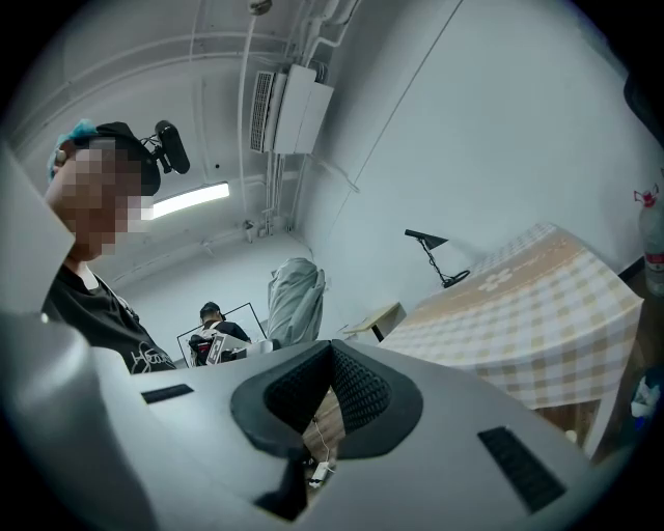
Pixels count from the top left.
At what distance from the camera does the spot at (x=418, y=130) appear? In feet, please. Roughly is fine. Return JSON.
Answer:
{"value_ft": 3}
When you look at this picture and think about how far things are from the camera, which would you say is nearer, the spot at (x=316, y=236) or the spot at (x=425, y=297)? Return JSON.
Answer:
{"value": "spot at (x=425, y=297)"}
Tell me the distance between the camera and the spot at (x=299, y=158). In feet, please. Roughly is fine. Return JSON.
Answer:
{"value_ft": 7}
